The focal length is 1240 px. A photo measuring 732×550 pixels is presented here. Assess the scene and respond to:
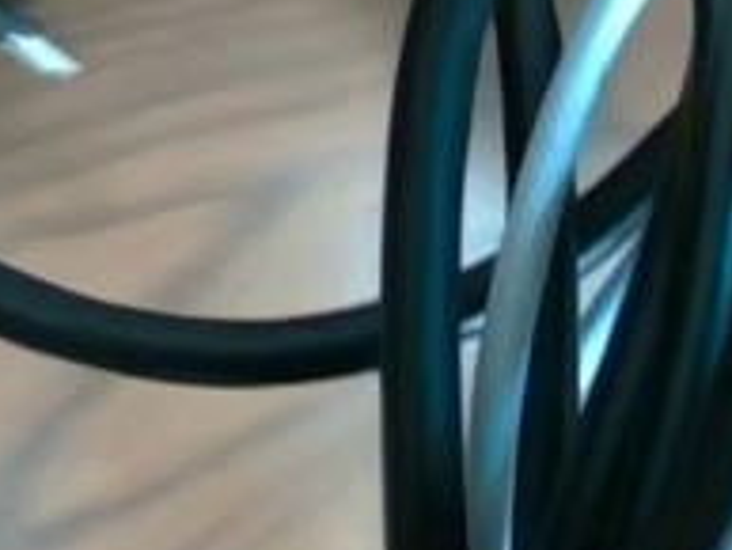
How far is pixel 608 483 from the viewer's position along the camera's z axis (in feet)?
0.255

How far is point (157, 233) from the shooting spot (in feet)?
0.876

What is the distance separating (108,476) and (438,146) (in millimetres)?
203

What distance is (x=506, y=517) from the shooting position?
87mm

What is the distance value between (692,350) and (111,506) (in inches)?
8.51

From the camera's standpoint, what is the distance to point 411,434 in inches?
3.41

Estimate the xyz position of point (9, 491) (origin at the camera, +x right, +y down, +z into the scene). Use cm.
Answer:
(-7.0, 4.3, 25.2)

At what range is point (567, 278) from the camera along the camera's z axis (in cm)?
8.8

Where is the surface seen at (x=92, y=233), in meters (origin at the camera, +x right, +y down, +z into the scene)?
(-0.054, -0.008, 0.254)

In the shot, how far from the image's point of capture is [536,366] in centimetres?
8.9

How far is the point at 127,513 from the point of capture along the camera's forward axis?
0.278 m

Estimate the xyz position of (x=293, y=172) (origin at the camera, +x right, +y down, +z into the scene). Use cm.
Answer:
(-1.6, -2.4, 29.6)

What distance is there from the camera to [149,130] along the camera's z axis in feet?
0.851

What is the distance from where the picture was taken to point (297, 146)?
0.968ft
